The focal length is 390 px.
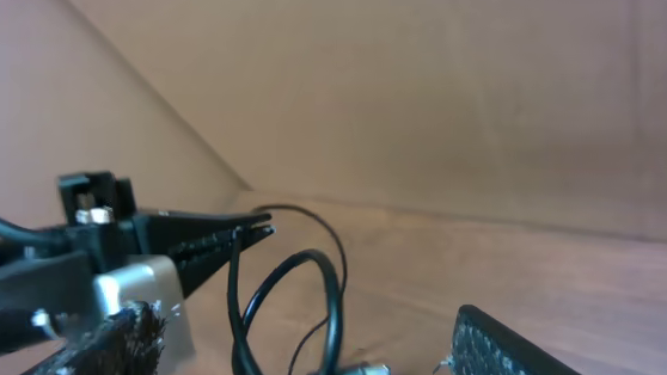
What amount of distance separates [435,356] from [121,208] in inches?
18.49

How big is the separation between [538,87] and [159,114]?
0.81 m

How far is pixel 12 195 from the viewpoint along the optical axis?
71.5 centimetres

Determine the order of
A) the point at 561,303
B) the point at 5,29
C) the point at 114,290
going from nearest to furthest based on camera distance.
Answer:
the point at 114,290 < the point at 561,303 < the point at 5,29

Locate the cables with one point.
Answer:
[289,314]

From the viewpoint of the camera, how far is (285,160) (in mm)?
800

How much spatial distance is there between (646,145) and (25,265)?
50.3cm

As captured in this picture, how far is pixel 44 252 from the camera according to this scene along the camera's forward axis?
0.568 ft

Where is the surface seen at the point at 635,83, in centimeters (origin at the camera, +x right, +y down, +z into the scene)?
(26.1, -9.1, 34.8)

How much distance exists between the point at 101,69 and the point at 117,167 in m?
0.22

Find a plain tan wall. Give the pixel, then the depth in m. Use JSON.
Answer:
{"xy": [411, 87], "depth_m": 0.470}

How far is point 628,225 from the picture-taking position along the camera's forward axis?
49.3cm

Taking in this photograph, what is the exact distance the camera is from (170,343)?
132 mm

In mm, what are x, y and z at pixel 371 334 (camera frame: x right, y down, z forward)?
(57, 228, 606)

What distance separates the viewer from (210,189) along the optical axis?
3.369 feet

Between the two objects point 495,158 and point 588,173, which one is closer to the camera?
point 588,173

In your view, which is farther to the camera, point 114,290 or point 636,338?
point 636,338

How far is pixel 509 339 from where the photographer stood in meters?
0.07

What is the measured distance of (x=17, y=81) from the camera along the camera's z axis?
2.303 ft
